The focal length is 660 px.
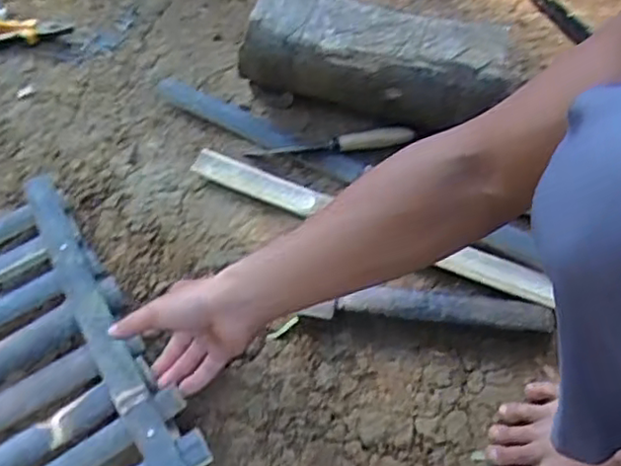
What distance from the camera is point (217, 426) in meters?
0.655

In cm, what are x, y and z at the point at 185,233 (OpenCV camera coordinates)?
(-14.3, 0.1, 75.1)

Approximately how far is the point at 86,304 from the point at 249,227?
0.191m

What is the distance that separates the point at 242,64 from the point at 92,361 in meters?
0.364

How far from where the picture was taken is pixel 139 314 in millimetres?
590

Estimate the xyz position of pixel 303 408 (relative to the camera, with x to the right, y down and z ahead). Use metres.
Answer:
(-0.007, 0.173, 0.647)

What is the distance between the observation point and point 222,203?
2.484 feet

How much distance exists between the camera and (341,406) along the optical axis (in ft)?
2.137

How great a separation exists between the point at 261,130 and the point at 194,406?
33.4 cm

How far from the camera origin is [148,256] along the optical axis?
742mm

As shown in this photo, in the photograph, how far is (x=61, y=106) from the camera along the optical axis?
0.865m

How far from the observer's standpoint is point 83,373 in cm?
65.3

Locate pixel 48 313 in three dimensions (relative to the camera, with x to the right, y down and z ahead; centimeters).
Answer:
(-27.3, 8.4, 68.5)

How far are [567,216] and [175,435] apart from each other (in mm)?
446

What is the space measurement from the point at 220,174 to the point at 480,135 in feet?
1.271

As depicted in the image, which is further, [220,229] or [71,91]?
[71,91]

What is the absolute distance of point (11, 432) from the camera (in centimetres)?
64.8

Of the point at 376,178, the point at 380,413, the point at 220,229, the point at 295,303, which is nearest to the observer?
the point at 376,178

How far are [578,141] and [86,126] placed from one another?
698mm

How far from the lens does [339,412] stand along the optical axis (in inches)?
25.53

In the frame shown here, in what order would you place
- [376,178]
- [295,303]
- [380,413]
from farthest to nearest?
[380,413]
[295,303]
[376,178]

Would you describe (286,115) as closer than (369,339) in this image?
No

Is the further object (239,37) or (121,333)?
(239,37)
